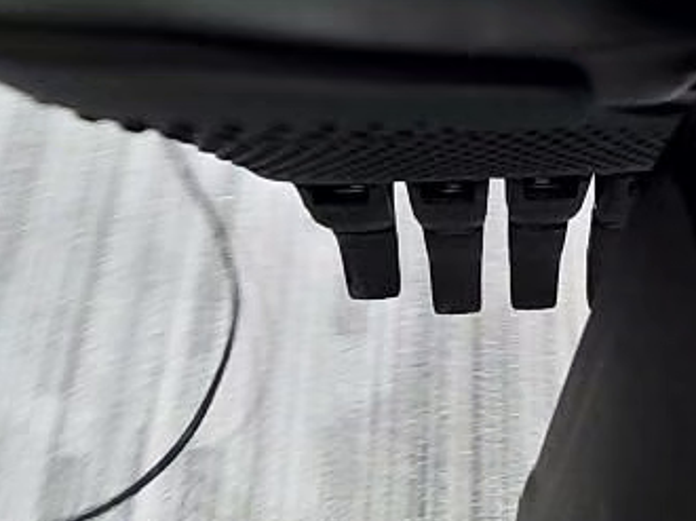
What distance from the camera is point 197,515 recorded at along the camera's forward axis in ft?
2.017

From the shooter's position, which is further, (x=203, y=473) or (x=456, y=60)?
(x=203, y=473)

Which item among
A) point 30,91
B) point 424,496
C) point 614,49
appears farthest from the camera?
point 424,496

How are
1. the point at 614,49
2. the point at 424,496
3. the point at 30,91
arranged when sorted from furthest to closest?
the point at 424,496 → the point at 30,91 → the point at 614,49

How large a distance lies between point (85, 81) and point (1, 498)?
67.5 cm

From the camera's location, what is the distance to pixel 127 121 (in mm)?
82

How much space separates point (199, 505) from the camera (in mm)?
617

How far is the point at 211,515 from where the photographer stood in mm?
612

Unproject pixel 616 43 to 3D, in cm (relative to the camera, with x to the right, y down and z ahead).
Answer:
(2.5, -2.1, 5.6)

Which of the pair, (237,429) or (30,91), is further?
(237,429)

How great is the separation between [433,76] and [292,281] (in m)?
0.609

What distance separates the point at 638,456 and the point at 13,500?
684 millimetres

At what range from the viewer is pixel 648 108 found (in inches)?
2.54

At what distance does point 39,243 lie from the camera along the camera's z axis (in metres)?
0.736

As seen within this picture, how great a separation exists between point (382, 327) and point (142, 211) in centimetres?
28.1

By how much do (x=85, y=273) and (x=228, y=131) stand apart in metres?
0.676

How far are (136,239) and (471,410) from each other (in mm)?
381

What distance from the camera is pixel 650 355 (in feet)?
0.224

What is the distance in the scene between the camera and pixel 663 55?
0.056 meters

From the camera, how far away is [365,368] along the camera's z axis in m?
0.627

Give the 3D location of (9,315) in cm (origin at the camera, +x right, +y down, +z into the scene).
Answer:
(-31.5, 5.1, 71.3)

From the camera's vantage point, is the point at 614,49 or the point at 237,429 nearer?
the point at 614,49

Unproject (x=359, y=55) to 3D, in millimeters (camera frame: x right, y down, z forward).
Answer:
(1, -20, 64)
